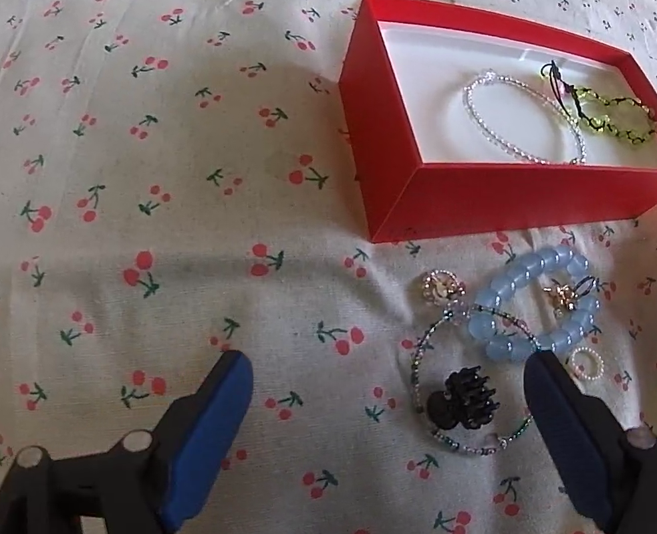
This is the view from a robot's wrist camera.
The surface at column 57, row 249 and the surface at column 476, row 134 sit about 175 millimetres from each other.
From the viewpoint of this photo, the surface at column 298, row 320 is 149 millimetres away.
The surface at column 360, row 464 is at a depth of 131 millimetres.
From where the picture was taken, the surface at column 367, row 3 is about 143 millimetres away.
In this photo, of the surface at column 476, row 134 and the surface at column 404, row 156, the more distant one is the surface at column 476, row 134.
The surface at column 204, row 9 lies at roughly 192 millimetres from the camera.
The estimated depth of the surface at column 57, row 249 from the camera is 139 millimetres.
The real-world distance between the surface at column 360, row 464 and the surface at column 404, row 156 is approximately 105 millimetres.
